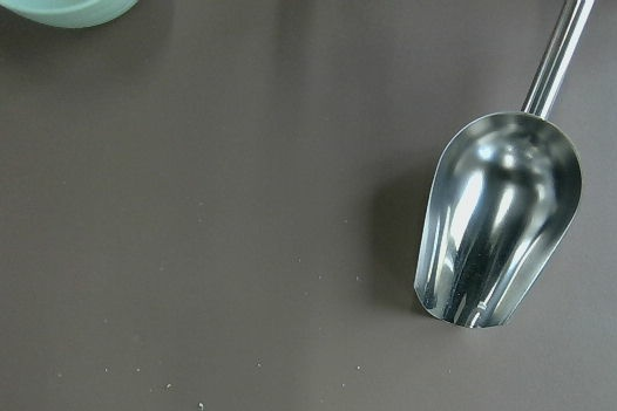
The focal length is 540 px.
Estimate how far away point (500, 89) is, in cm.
40.8
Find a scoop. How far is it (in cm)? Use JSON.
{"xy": [507, 182], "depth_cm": 38.5}
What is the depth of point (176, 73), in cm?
40.2
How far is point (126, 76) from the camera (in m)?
0.40
